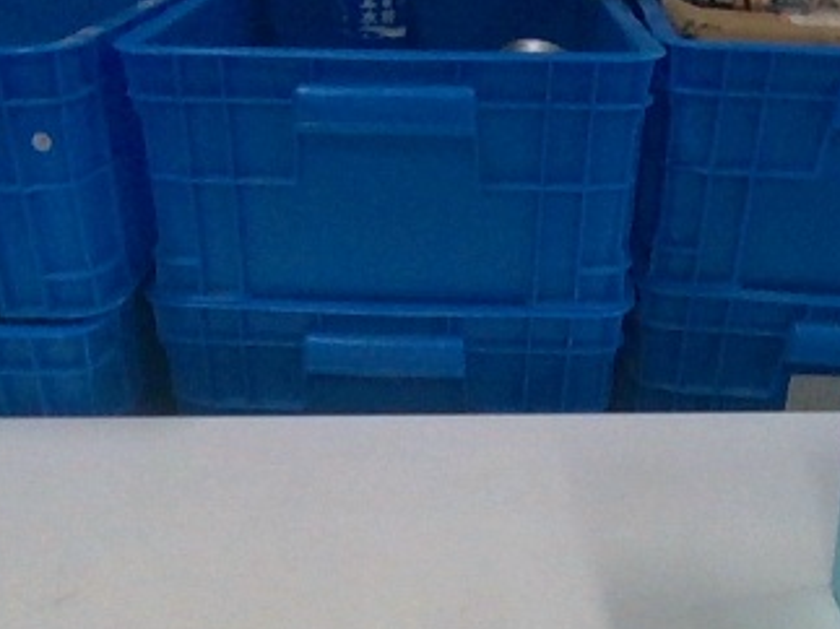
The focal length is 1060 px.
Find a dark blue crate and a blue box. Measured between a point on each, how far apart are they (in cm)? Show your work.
Dark blue crate: pixel (807, 170), depth ≈ 65.7 cm
Blue box: pixel (453, 170), depth ≈ 62.7 cm
Gap across the image ≈ 22.2 cm
Depth gap = 65.7 − 62.7 = 3.0 cm
Distance = √(gap across the image² + depth gap²) = √(22.2² + 3.0²) = 22.4 cm
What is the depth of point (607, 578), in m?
0.513
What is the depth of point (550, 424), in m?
0.642
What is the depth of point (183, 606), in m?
0.496
